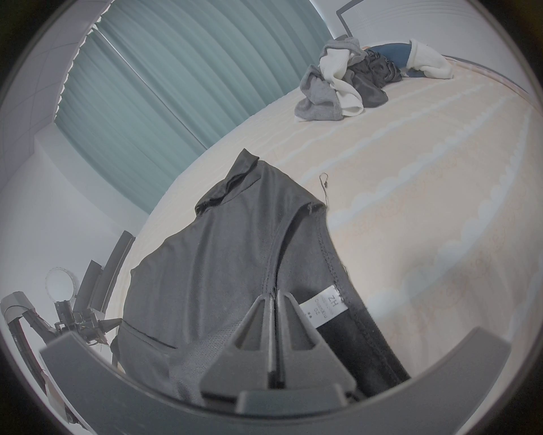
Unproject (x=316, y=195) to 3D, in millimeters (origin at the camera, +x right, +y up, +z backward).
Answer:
(50, 23, -155)

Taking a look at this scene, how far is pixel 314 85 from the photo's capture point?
258 mm

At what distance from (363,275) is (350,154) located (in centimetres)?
14.5

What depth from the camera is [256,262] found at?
0.137 m

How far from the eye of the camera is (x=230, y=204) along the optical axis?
23.3 cm

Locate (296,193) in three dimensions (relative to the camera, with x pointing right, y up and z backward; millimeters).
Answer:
(28, 26, -155)

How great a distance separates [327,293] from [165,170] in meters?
2.141

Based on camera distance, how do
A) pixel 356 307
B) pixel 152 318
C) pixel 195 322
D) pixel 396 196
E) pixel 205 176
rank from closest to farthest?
1. pixel 356 307
2. pixel 396 196
3. pixel 195 322
4. pixel 152 318
5. pixel 205 176

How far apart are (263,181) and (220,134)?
149.6 centimetres

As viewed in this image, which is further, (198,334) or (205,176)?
(205,176)

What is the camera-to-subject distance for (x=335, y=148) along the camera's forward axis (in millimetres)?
186

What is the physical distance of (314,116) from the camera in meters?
0.273

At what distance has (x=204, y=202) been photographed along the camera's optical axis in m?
0.272

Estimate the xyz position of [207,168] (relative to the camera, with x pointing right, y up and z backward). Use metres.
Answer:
(-0.275, 0.210, -0.593)

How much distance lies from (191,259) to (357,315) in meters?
0.219

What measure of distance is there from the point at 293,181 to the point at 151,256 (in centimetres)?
43.0

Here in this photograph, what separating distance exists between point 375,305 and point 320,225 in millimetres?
78

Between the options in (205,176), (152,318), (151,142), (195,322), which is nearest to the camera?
(195,322)

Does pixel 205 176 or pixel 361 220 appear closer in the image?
pixel 361 220

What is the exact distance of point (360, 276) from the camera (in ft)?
0.288

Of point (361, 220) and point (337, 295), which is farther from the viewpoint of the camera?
point (361, 220)

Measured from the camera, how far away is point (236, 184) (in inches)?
10.27

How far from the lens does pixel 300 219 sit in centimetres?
14.0
